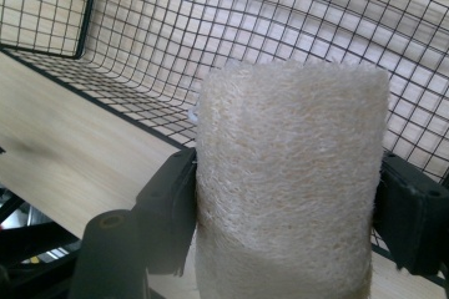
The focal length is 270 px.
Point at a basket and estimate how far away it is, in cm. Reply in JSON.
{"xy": [131, 52], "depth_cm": 26.8}
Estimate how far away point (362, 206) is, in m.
0.073
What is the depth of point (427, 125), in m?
0.197
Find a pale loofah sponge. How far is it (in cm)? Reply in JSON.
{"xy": [292, 115], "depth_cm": 6.4}
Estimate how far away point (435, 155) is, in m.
0.198
